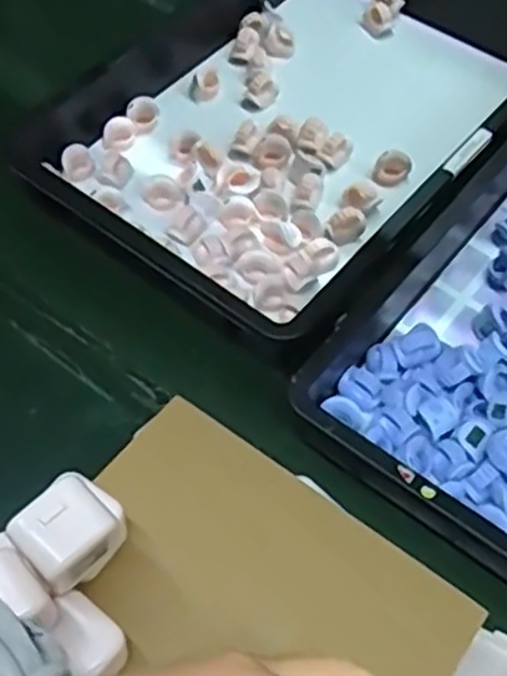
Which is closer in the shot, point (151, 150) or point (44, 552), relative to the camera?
point (44, 552)

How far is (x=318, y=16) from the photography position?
0.958 meters

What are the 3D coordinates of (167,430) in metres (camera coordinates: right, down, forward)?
(-0.068, 0.073, 0.597)

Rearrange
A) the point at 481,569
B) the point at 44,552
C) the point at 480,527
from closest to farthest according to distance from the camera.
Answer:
1. the point at 44,552
2. the point at 480,527
3. the point at 481,569

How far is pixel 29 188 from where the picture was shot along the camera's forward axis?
0.774 meters

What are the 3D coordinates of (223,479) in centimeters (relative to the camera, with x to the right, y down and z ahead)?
(-2.4, 11.4, 60.4)

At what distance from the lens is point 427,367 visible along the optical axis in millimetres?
656

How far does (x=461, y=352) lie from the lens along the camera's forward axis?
2.080 ft

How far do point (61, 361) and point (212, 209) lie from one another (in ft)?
0.707

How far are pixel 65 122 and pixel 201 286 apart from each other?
0.276 metres

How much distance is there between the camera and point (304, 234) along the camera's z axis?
75.1 centimetres

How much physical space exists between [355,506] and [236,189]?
335 millimetres

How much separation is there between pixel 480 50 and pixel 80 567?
77.7 cm

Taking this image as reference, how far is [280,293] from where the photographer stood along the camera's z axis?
27.99 inches

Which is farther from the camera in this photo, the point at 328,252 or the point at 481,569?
the point at 328,252

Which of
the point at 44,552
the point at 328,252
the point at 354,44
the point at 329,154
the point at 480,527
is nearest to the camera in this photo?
the point at 44,552

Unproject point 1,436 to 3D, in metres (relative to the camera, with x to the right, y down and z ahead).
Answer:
(-0.210, 0.082, 0.626)

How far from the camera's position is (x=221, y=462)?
60.3 cm

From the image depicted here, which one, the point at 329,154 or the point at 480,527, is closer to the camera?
the point at 480,527

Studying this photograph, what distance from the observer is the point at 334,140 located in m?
0.805

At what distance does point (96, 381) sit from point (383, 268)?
26.9cm

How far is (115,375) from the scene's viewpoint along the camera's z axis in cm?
67.1

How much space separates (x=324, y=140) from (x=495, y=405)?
35.0cm
